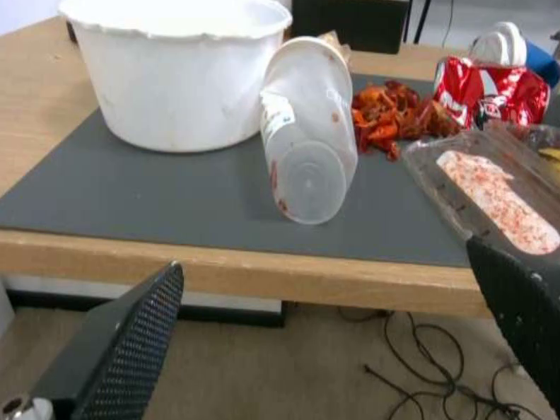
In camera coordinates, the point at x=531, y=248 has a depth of 24.5cm.
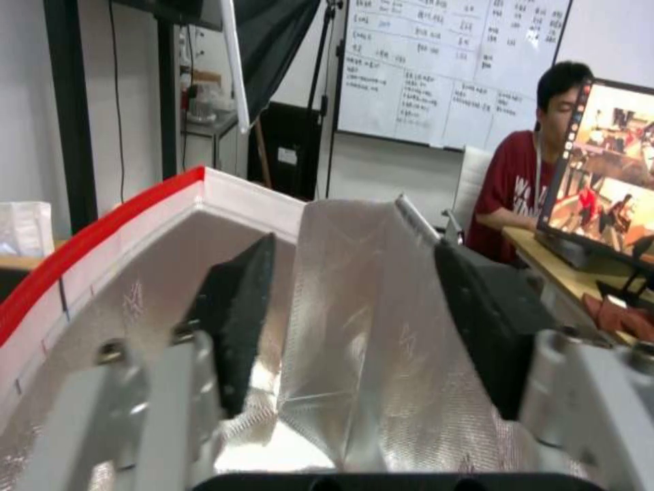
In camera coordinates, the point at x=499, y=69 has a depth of 220.0cm.
